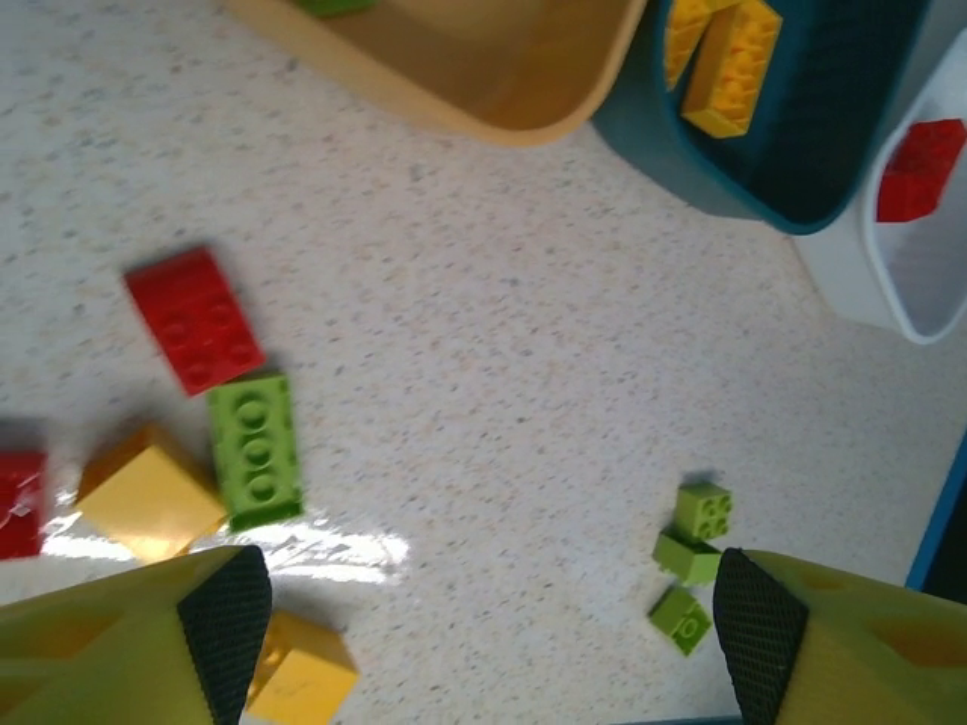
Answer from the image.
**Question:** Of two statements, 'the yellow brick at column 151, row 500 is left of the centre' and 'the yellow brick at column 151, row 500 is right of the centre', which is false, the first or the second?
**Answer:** The second

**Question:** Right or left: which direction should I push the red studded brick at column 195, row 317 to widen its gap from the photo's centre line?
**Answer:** Left

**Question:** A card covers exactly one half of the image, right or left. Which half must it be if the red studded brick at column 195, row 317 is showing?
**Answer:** Right

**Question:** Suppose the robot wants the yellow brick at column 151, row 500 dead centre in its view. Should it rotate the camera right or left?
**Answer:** Left

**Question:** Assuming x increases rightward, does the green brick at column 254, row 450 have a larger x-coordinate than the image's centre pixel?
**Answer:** No

